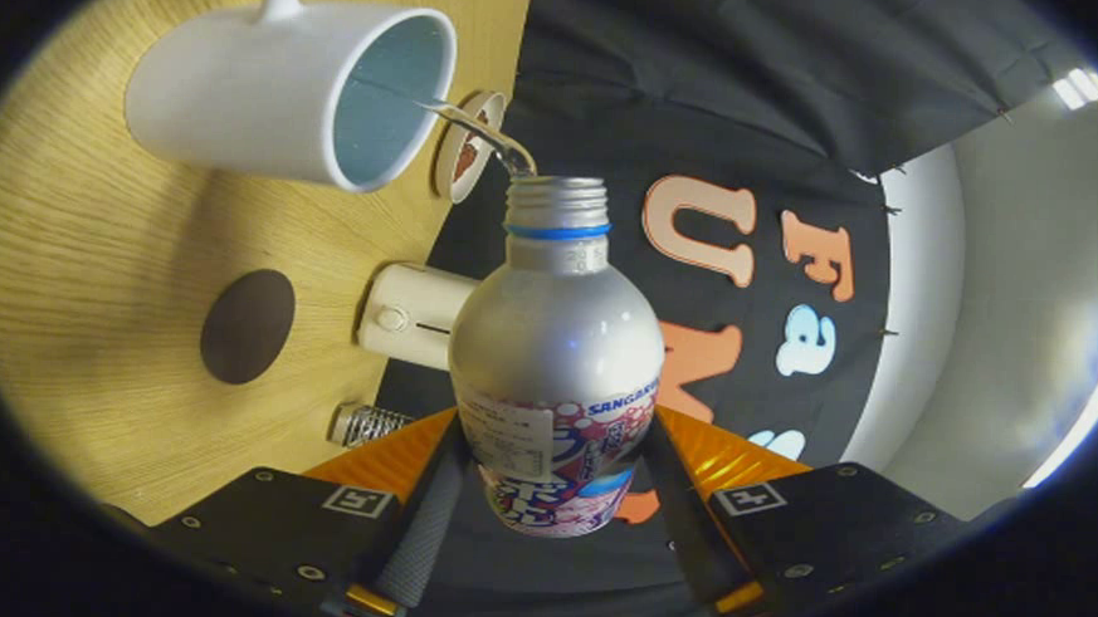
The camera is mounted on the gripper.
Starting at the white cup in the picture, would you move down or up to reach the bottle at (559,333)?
Down
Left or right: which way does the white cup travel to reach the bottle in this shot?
Right
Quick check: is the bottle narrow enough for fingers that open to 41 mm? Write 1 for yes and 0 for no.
0
